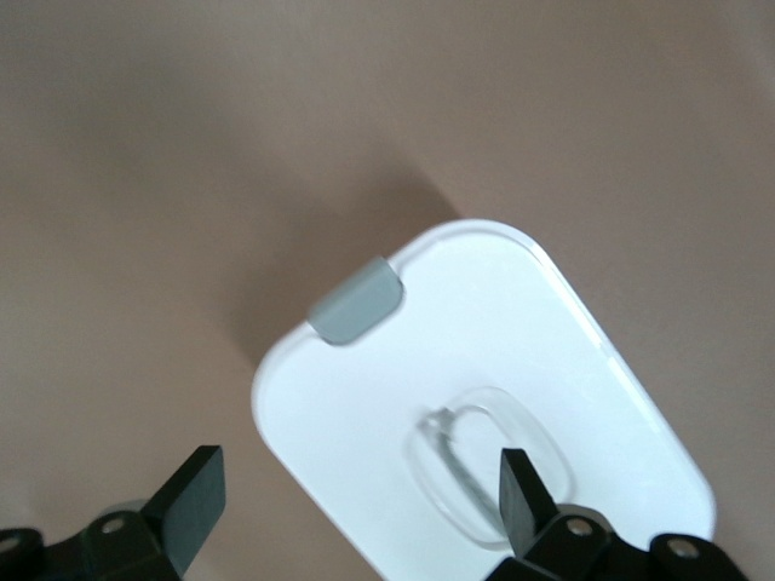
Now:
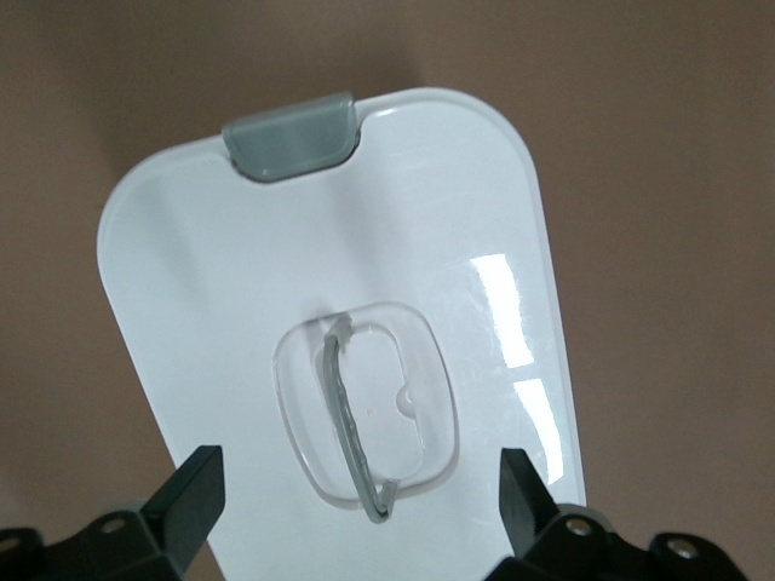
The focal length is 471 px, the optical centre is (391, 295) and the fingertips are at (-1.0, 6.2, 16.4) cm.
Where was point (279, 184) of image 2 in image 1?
[361, 339]
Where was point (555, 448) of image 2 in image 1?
[654, 450]
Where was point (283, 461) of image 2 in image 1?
[442, 529]
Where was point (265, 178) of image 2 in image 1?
[350, 339]
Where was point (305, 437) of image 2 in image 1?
[453, 508]
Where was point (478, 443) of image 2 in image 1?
[586, 465]
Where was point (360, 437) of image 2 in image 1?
[490, 496]
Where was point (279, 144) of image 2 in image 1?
[349, 317]
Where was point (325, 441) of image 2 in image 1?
[465, 507]
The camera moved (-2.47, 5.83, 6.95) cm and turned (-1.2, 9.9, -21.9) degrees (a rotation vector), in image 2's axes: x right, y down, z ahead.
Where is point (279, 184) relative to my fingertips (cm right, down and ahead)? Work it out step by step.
Same point in image 1: (361, 339)
Lens distortion: small
Without the rotation = (361, 339) rotated by (1.2, -9.9, 21.9) degrees = (267, 300)
Parallax in y = 300 - 184 = 116 px
Pixels from centre = 300 - 295 = 5 px
Depth = (focal length · move down - pixels from centre · move ahead) / parallax = (471 · 5.83 - 5 · 6.95) / 116 = (2745.93 - 34.75) / 116 = 2711.18 / 116 = 23.4 cm
Right of the camera = (x - centre x) · depth / focal length = (279 - 391) · 23.4 / 471 = -5.6 cm
Down from the camera = (y - centre y) · depth / focal length = (184 - 295) · 23.4 / 471 = -5.5 cm
Offset = (right, down, depth) - fingertips = (-5.6, -5.5, 23.4) - (-1.0, 6.2, 16.4) = (-4.6, -11.7, 7.0) cm
Would closing now pinch that exact spot? no
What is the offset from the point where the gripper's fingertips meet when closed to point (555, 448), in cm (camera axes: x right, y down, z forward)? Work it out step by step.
Same point in image 1: (654, 450)
Lens distortion: small
Without the rotation = (654, 450) rotated by (1.2, -9.9, 21.9) degrees = (489, 496)
Parallax in x = 489 - 555 = -66 px
Pixels from centre = 489 - 391 = 98 px
Depth = (focal length · move right - pixels from centre · move ahead) / parallax = (471 · (-2.47) - 98 · 6.95) / (-66) = (-1163.37 - 681.1) / (-66) = -1844.47 / (-66) = 27.9 cm
Right of the camera = (x - centre x) · depth / focal length = (555 - 391) · 27.9 / 471 = 9.7 cm
Down from the camera = (y - centre y) · depth / focal length = (448 - 295) · 27.9 / 471 = 9.1 cm
Offset = (right, down, depth) - fingertips = (9.7, 9.1, 27.9) - (-1.0, 6.2, 16.4) = (10.7, 2.9, 11.5) cm
Would closing now pinch that exact spot? no
